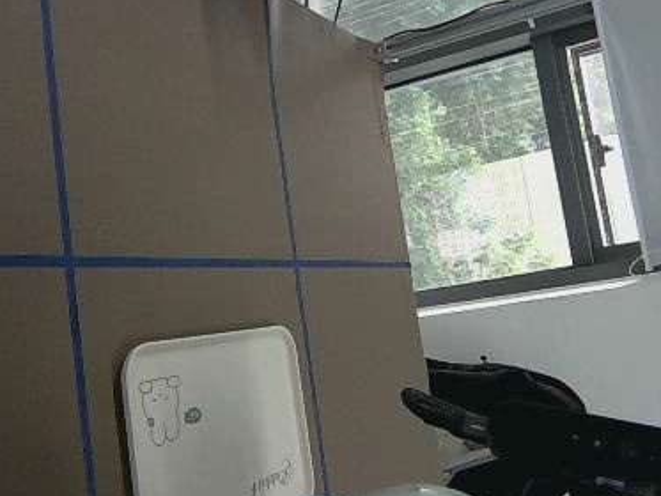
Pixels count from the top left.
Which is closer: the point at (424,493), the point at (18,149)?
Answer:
The point at (424,493)
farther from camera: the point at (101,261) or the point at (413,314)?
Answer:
The point at (413,314)
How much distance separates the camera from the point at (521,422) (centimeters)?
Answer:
Roughly 34.5cm
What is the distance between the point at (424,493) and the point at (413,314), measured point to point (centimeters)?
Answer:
Roughly 119.4cm
